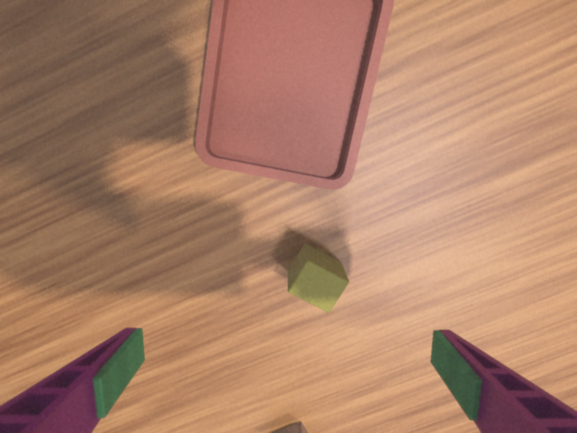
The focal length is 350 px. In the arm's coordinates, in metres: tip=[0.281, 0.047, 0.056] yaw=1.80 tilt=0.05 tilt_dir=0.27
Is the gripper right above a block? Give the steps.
Block: pixel (316, 278)
Going straight down, the gripper lands at: (288, 265)
Offset right in the picture ≈ 0.015 m
Offset up in the picture ≈ 0.004 m
Picture right, in the arm's axes = (cos(yaw), sin(yaw)) = (cos(1.80), sin(1.80)) = (-0.227, 0.974)
Picture up, in the arm's axes = (-sin(yaw), cos(yaw)) = (-0.974, -0.227)
Move = offset right · picture right + offset up · picture up = 0.015 · (-0.227, 0.974) + 0.004 · (-0.974, -0.227) = (-0.007, 0.014) m
Goal = tip + move = (0.281, 0.047) + (-0.007, 0.014) = (0.274, 0.061) m
Distance to move = √((-0.007)² + 0.014²) = 0.016 m
Lined up (within 0.02 m)? 0.016 < 0.02, so yes
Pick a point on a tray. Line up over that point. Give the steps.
Tray: pixel (290, 87)
Going straight down, the gripper lands at: (288, 265)
Offset right in the picture ≈ 0.001 m
Offset up in the picture ≈ 0.099 m
Picture right, in the arm's axes = (cos(yaw), sin(yaw)) = (cos(1.80), sin(1.80)) = (-0.227, 0.974)
Picture up, in the arm's axes = (-sin(yaw), cos(yaw)) = (-0.974, -0.227)
Move = offset right · picture right + offset up · picture up = 0.001 · (-0.227, 0.974) + 0.099 · (-0.974, -0.227) = (-0.097, -0.021) m
Goal = tip + move = (0.281, 0.047) + (-0.097, -0.021) = (0.184, 0.026) m
Distance to move = √((-0.097)² + (-0.021)²) = 0.099 m
Lined up before the move (within 0.02 m)? 0.099 ≥ 0.02, so no
